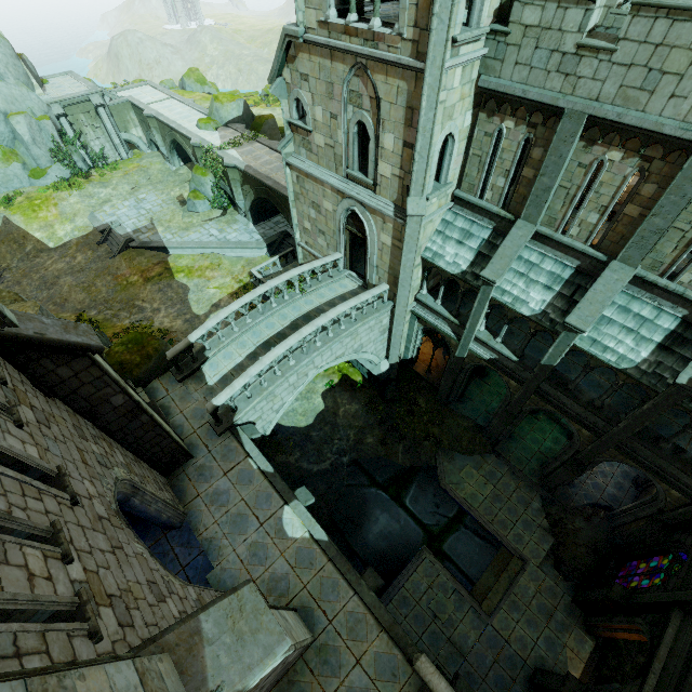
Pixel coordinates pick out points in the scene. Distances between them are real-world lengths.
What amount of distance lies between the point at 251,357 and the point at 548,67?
13.3 m

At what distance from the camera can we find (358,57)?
424 inches

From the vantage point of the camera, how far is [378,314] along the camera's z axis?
15625 mm

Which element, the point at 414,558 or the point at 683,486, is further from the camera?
the point at 414,558

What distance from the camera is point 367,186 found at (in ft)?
45.1

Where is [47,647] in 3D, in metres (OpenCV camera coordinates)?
(-2.62, 2.64, 3.04)

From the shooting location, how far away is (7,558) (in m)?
3.32

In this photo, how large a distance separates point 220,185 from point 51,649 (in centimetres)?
3192

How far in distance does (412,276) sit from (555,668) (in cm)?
1610

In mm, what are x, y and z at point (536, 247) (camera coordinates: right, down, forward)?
(6847, -3550, 12414)

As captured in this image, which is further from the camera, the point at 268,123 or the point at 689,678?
the point at 268,123

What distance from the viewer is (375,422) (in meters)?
19.5

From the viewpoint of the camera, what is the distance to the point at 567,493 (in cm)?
1677

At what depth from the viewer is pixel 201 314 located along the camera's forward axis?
24.8 meters

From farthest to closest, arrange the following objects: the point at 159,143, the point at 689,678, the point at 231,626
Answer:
the point at 159,143 → the point at 689,678 → the point at 231,626

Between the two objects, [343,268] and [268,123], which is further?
[268,123]

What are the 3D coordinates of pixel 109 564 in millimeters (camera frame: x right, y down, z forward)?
(-3326, 3082, 4871)

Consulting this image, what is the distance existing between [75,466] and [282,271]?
20753 millimetres

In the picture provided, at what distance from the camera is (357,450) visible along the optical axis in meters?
18.8

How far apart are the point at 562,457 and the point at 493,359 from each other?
18.4ft

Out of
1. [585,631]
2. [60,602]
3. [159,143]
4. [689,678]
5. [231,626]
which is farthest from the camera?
[159,143]

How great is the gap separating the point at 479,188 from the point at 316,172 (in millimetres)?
6877

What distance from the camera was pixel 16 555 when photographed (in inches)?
135
